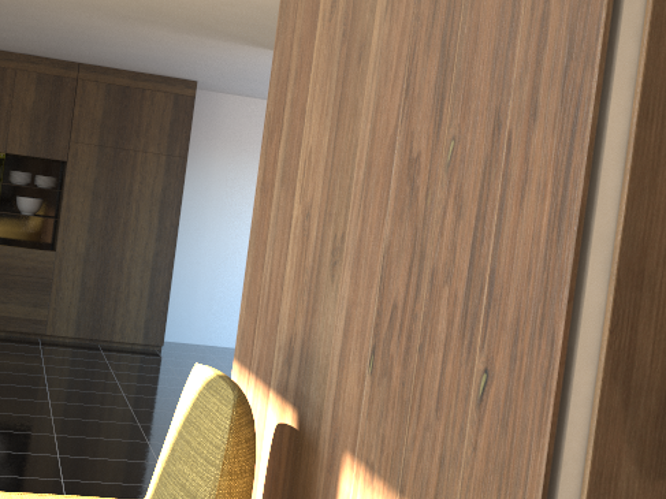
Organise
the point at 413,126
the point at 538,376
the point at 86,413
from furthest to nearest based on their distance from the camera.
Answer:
the point at 86,413 → the point at 413,126 → the point at 538,376

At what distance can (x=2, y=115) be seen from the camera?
37.7 feet

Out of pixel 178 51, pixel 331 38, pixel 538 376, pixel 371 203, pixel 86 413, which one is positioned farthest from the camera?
pixel 178 51

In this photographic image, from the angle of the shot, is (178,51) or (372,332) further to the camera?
(178,51)

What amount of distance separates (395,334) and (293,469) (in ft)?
2.62

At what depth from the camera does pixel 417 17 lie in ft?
8.30

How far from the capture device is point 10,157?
1231cm

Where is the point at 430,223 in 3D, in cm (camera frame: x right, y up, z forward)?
(18, 5, 230)

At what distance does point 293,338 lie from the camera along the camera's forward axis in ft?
10.6

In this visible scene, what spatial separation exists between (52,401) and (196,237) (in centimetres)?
458

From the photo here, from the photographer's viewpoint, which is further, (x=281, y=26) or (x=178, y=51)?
(x=178, y=51)

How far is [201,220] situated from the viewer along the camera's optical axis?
509 inches

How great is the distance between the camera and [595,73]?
1.71 m

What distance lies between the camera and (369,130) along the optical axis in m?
2.77

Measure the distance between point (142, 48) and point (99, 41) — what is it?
351 millimetres

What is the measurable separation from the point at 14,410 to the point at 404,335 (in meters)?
6.13

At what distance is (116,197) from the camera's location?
38.8 feet

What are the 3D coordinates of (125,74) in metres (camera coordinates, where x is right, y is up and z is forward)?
(-2.01, 1.70, 11.76)

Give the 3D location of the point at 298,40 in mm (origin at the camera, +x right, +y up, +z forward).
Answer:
(-102, 627, 3627)

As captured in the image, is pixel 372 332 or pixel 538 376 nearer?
pixel 538 376

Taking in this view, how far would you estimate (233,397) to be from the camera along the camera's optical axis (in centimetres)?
283

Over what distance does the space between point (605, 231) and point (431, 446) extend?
0.61 metres

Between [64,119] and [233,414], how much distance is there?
30.5ft
